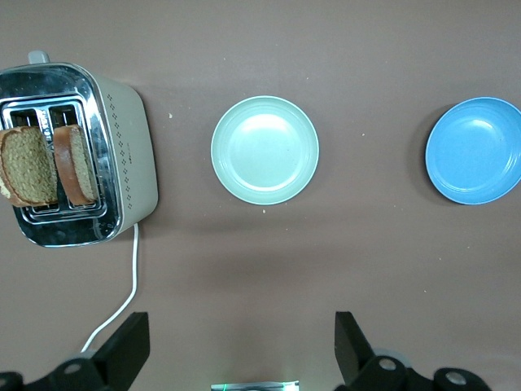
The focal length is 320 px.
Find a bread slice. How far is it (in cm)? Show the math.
Location: (28, 171)
Endpoints: (28, 126), (28, 205)
Apparent size = 205 - 126 = 79 px
True size ≈ 10.7 cm
Distance from the camera = focal length * true size / apparent size = 320 * 10.7 / 79 = 43.3 cm
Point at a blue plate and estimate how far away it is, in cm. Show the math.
Location: (473, 154)
Endpoints: (473, 98), (473, 204)
Apparent size = 204 - 98 = 106 px
True size ≈ 19.6 cm
Distance from the camera = focal length * true size / apparent size = 320 * 19.6 / 106 = 59.2 cm
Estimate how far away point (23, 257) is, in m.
0.643
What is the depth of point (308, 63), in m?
0.576
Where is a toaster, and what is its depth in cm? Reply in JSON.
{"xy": [47, 95], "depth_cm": 40.8}
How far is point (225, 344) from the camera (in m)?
0.682
